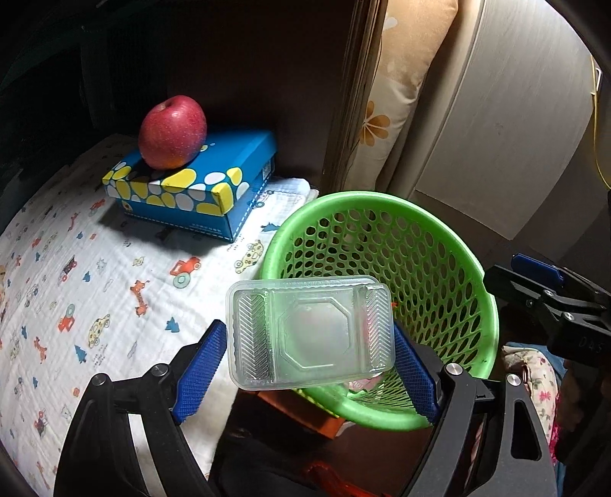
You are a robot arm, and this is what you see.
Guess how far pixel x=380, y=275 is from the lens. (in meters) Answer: Looks like 0.379 m.
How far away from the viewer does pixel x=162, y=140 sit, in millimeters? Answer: The camera is 190 mm from pixel x=162, y=140.
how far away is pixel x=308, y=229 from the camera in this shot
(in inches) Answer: Pixel x=308, y=229 sits about 11.1 in away.
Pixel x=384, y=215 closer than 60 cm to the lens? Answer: yes
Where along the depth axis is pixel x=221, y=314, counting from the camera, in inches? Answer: 8.9 in or so.
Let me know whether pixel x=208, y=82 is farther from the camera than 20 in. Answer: no
